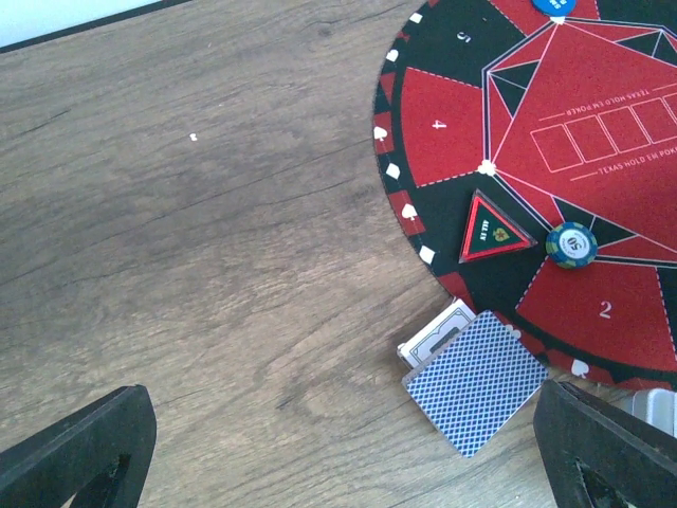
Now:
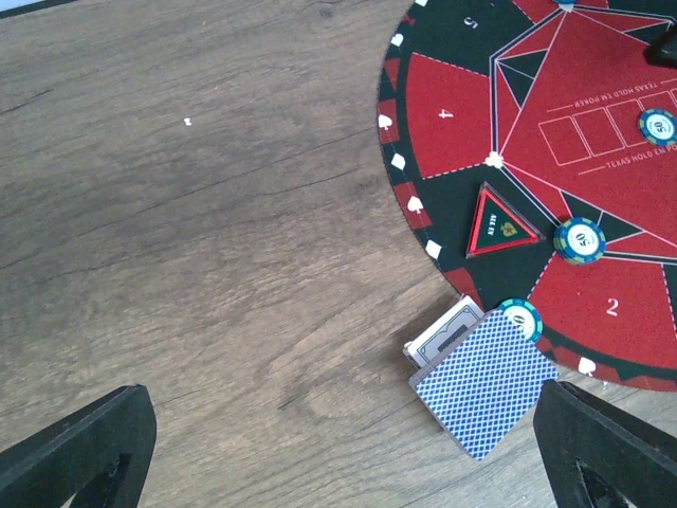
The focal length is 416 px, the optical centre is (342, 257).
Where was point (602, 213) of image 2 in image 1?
[594, 217]
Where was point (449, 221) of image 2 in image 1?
[442, 227]
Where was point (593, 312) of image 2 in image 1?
[586, 315]
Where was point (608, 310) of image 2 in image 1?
[601, 313]
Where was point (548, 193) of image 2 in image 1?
[540, 199]
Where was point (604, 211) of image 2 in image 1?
[597, 215]
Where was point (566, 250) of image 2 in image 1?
[558, 254]
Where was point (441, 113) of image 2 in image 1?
[435, 124]
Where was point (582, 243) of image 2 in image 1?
[573, 248]
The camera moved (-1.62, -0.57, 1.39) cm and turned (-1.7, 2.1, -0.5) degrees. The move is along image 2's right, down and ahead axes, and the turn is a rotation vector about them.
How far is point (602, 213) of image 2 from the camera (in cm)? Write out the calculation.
In image 1: (594, 217)
Lens distortion: small
Corrected for the turn = (594, 217) rotated by (1.7, -2.1, 0.5) degrees = (575, 208)
Disparity in x = 575 - 602 = -27 px
Pixels from centre = 575 - 342 = 233 px
Depth = (focal length * move right - pixels from centre * move ahead) / disparity = (416 * (-1.62) - 233 * 1.39) / (-27) = (-673.92 - 323.87) / (-27) = -997.79 / (-27) = 37.0 cm
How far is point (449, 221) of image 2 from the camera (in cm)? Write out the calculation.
In image 1: (442, 227)
Lens distortion: small
Corrected for the turn = (442, 227) rotated by (1.7, -2.1, 0.5) degrees = (427, 216)
Disparity in x = 427 - 449 = -22 px
Pixels from centre = 427 - 342 = 85 px
Depth = (focal length * move right - pixels from centre * move ahead) / disparity = (416 * (-1.62) - 85 * 1.39) / (-22) = (-673.92 - 118.15) / (-22) = -792.07 / (-22) = 36.0 cm
